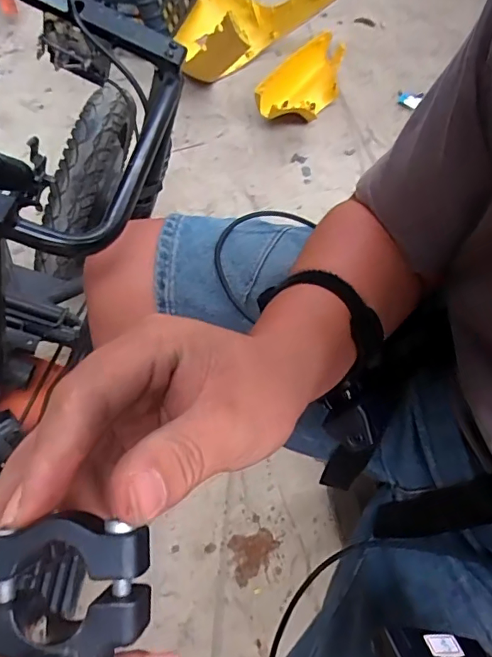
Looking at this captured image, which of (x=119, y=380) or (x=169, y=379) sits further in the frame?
(x=169, y=379)

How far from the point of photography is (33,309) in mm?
680

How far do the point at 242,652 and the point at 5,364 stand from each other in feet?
1.81

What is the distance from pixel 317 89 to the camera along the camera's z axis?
4.190 ft

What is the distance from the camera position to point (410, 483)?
447 mm

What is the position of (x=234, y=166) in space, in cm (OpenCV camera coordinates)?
(-2.9, -39.7, 119.7)

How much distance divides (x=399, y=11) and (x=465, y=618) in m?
1.67

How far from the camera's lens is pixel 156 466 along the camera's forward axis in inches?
6.23

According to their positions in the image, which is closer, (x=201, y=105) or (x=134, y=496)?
(x=134, y=496)

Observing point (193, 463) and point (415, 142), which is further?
point (415, 142)

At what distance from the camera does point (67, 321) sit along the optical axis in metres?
0.70

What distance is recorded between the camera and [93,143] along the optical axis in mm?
723

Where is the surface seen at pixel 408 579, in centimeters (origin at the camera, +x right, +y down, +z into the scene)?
(13.4, 20.6, 40.2)

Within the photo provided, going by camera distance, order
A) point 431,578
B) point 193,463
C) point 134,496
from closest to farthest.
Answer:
point 134,496
point 193,463
point 431,578

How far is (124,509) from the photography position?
0.14 metres

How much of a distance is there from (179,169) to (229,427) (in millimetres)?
1072

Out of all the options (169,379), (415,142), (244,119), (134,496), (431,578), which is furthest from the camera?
(244,119)

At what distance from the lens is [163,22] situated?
52.02 inches

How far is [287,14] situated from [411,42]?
40.1cm

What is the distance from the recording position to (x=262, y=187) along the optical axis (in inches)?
46.50

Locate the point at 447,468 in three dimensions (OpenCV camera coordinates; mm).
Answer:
(159, 110, 383)

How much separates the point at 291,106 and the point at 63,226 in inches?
29.89

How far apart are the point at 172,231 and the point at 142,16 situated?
3.703ft
